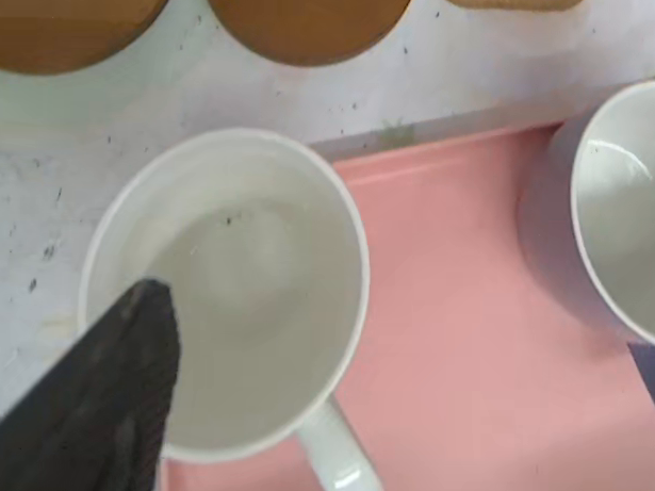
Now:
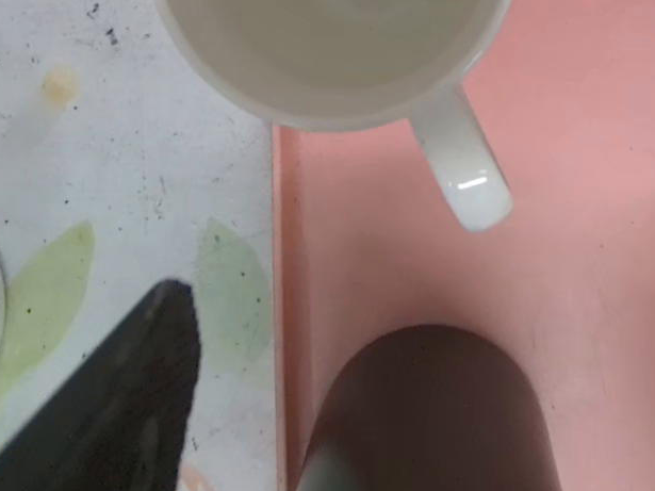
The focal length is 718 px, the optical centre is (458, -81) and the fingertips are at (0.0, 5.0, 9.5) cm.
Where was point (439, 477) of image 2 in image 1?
out of view
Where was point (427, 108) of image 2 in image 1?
[308, 419]
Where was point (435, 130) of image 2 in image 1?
[314, 437]
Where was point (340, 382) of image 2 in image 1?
out of view
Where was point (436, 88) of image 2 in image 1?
[315, 402]
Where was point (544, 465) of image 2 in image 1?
out of view
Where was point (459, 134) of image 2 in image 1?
[334, 436]
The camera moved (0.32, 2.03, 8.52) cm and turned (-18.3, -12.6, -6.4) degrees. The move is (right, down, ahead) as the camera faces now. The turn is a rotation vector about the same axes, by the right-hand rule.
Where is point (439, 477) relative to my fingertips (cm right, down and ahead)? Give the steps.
Match in image 1: out of view, so can't triangulate
Depth ≈ 17.3 cm
Right of the camera ≈ -0.5 cm
Down from the camera ≈ 12.6 cm
Offset = (right, down, depth) - fingertips = (-0.5, 12.6, 17.3) - (0.0, 5.0, 9.5) = (-0.5, 7.6, 7.8) cm
Between the fingers? no
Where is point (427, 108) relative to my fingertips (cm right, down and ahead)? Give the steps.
Match in image 1: (308, 419)
Lens distortion: small, but non-square pixels can throw off triangulation
Depth ≈ 15.9 cm
Right of the camera ≈ -0.7 cm
Down from the camera ≈ 3.9 cm
Offset = (right, down, depth) - fingertips = (-0.7, 3.9, 15.9) - (0.0, 5.0, 9.5) = (-0.7, -1.1, 6.4) cm
Between the fingers? no
